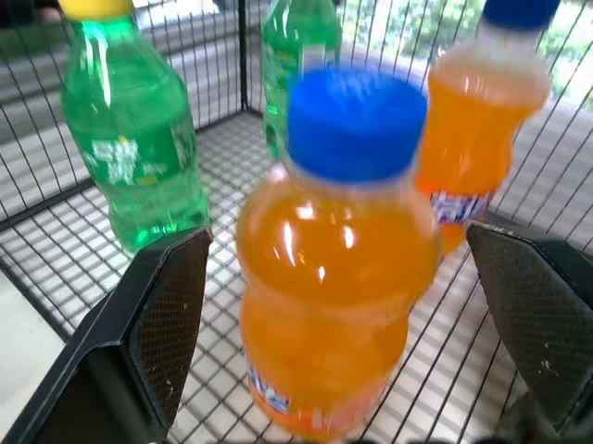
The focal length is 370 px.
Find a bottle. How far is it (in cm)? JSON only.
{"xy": [124, 97], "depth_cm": 17.3}
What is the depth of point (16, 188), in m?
0.281
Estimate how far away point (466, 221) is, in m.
0.234
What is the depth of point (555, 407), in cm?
6.7
